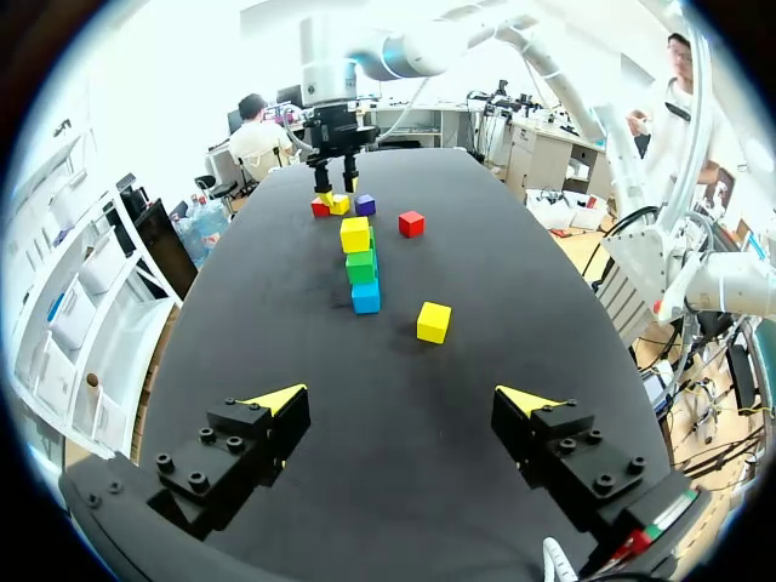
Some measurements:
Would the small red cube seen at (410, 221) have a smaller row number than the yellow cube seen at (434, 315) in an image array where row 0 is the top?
Yes.
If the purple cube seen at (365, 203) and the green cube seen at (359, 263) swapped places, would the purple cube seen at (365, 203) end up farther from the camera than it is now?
No.
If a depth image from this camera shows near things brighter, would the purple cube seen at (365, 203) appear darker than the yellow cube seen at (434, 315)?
Yes.
